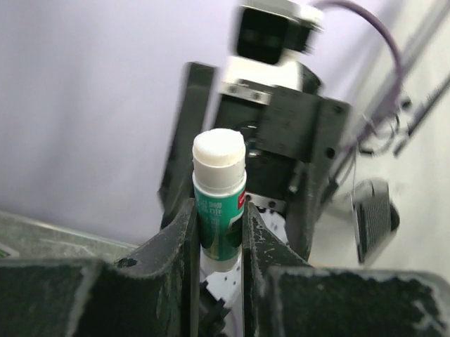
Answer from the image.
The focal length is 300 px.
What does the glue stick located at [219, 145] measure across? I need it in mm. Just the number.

17

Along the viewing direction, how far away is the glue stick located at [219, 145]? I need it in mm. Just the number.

95

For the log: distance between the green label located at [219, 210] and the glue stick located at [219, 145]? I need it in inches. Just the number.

1.0

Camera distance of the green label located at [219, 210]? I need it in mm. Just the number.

108

